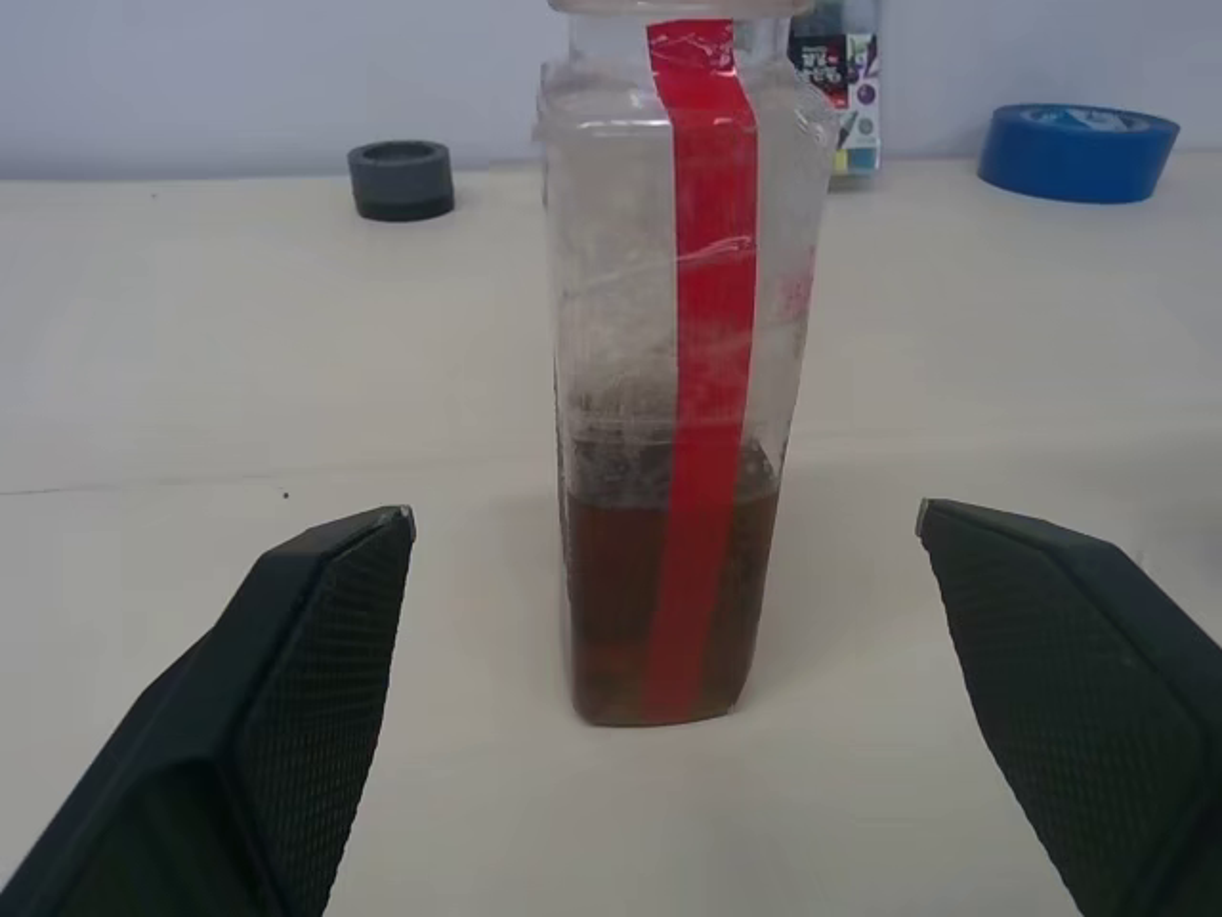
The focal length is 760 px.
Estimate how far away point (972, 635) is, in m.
0.089
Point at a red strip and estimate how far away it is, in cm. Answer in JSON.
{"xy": [701, 94], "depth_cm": 11.1}
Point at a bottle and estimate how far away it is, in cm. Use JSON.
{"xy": [690, 144], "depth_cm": 11.0}
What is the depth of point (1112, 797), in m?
0.065
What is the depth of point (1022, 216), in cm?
48.3
